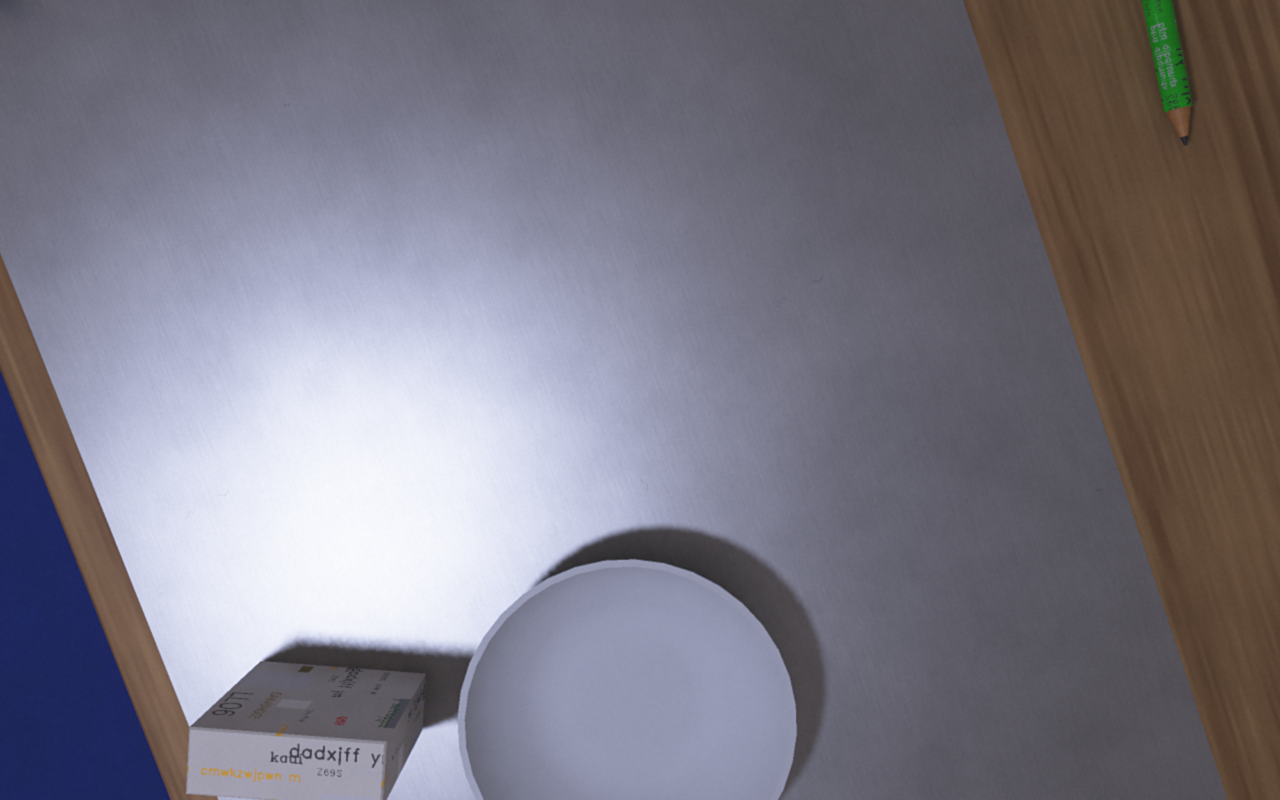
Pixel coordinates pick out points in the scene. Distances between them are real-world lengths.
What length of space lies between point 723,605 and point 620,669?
0.201 ft

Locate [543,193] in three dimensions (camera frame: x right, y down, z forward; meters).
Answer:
(-0.042, -0.090, 0.507)

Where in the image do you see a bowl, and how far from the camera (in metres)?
[627, 693], 0.520 metres

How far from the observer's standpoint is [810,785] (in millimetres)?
527

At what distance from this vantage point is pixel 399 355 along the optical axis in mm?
512

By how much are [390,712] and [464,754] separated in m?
0.039

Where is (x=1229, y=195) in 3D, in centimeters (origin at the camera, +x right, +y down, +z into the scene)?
(25.6, -8.9, 50.8)

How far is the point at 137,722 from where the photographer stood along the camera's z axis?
145.8 centimetres

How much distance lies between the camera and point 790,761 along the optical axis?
1.604ft

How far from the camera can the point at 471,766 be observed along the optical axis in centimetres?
48.9

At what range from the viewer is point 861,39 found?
502mm

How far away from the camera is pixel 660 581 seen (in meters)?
0.497

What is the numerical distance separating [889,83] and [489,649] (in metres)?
0.296

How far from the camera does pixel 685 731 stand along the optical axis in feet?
1.710

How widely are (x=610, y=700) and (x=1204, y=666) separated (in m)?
0.267
